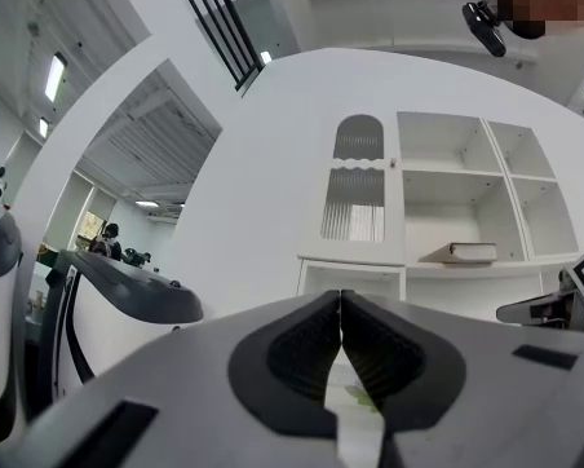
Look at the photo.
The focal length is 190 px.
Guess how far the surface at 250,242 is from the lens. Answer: Looks like 102.6cm.
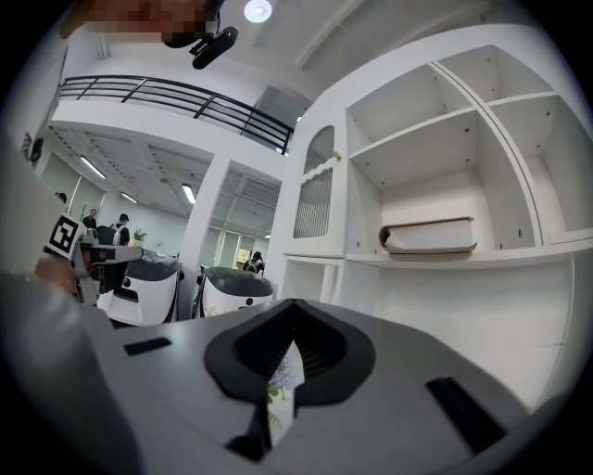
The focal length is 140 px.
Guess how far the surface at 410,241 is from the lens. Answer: Looks like 18.8cm.
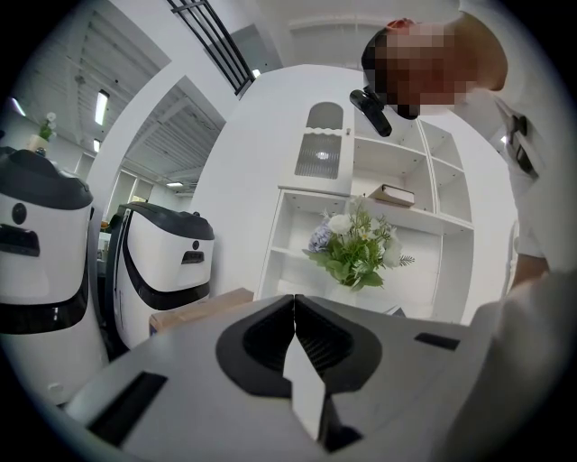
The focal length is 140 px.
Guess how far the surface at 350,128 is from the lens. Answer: Looks like 52.7cm.
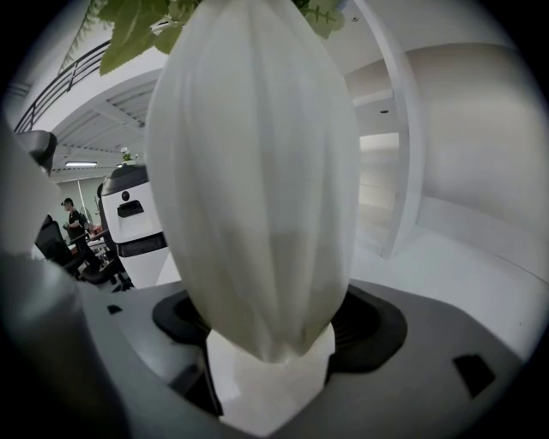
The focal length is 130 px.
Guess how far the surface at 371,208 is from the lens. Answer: Looks like 34.3cm.
